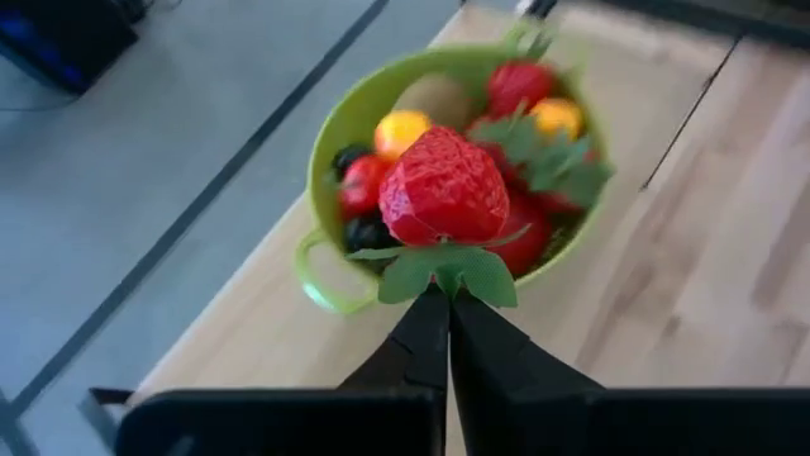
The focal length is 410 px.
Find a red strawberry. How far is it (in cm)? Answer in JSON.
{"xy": [443, 190], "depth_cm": 9.1}
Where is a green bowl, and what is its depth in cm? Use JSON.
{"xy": [468, 62], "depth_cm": 23.4}
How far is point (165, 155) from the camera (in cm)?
183.2
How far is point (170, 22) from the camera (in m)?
2.218
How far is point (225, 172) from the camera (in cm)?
171.5
